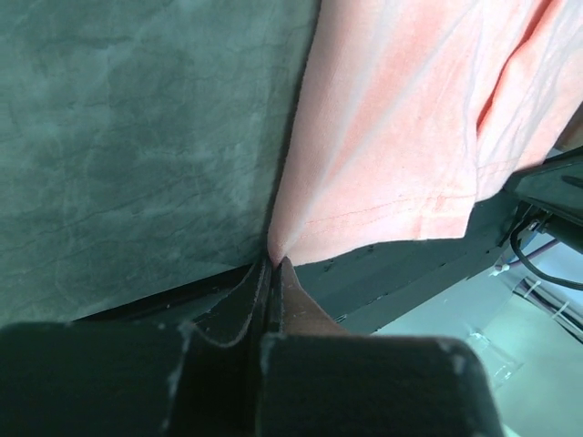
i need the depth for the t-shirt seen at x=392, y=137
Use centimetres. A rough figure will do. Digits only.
14
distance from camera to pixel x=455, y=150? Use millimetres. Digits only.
169
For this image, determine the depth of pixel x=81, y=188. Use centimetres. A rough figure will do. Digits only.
9
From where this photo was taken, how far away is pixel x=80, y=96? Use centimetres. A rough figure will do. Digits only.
8
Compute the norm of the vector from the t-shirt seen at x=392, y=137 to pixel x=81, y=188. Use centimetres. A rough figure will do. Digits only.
11
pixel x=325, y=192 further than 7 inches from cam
No.
